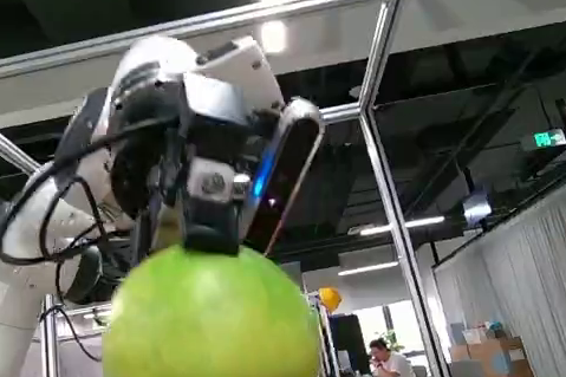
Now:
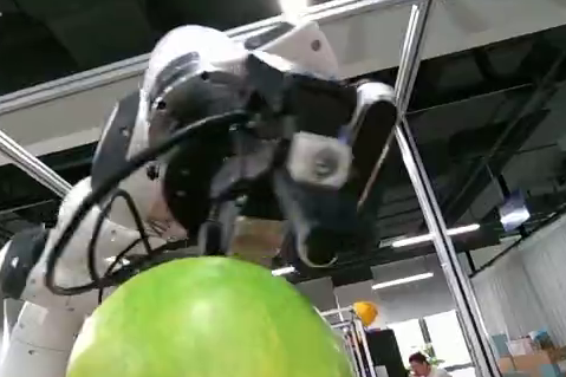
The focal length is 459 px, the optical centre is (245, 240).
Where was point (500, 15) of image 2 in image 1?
[472, 14]
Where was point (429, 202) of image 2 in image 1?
[390, 195]
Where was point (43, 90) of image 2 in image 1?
[10, 64]
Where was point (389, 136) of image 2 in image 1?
[312, 149]
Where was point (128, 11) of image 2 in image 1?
out of view
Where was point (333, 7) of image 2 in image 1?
out of view
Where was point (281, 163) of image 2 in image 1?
moved
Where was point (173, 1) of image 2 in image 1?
out of view
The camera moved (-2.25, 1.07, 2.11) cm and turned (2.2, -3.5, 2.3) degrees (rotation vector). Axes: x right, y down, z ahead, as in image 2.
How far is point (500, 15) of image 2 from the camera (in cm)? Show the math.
Match in image 1: (472, 14)
Lens distortion: small
Corrected for the turn = (472, 14) rotated by (-2.2, 3.5, -2.3) degrees = (494, 19)
Shift in x = 494 − 500 = -6 px, too small to triangulate
Depth by eye ≈ 257.0 cm
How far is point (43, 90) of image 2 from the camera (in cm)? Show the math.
Match in image 1: (10, 64)
Lens distortion: small
Corrected for the turn = (10, 64) rotated by (-2.2, 3.5, -2.3) degrees = (41, 97)
Shift in y = 97 − 90 = 7 px, too small to triangulate
Depth by eye ≈ 109.3 cm
